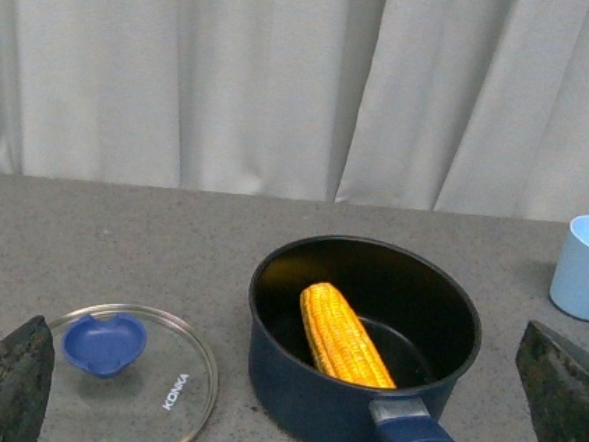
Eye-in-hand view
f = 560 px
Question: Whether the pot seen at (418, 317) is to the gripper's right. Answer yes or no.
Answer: yes

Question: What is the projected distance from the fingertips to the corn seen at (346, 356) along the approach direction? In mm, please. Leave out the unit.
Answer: 222

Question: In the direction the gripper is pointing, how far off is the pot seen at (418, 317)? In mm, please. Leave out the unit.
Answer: 303

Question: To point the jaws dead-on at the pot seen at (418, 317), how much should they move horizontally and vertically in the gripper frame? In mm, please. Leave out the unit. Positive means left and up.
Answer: (-153, -235)

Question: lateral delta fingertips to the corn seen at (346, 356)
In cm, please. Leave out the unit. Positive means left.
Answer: -7.4

